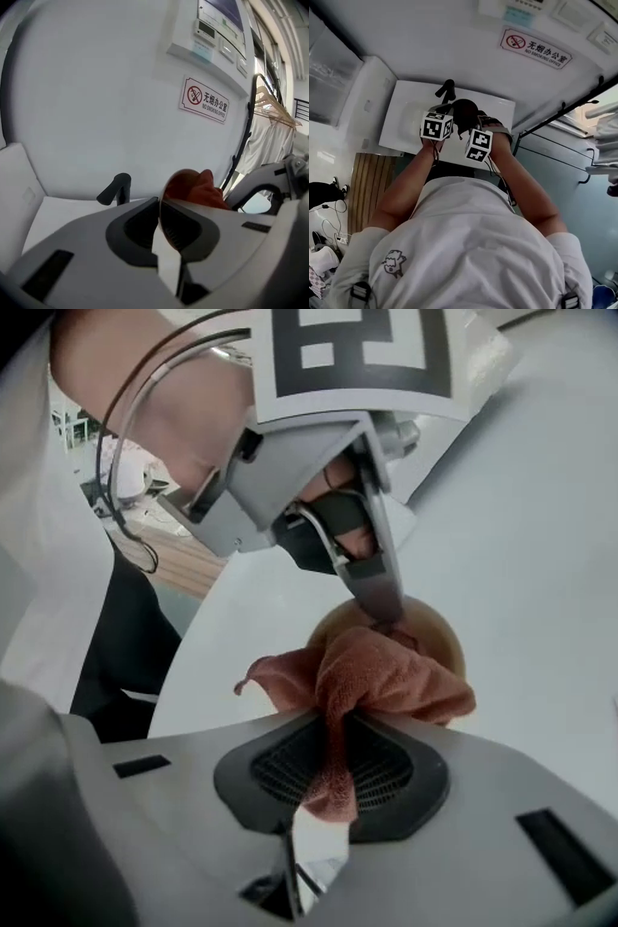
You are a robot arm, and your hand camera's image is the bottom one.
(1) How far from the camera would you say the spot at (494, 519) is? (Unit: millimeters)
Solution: I'd estimate 224 millimeters.
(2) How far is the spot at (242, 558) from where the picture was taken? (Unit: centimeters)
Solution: Roughly 41.1 centimeters.
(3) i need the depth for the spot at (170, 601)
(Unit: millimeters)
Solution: 1154 millimeters.
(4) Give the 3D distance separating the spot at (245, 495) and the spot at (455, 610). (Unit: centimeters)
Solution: About 37.5 centimeters apart.
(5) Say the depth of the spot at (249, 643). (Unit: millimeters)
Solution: Roughly 339 millimeters.
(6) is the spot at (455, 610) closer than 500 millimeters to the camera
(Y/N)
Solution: Y
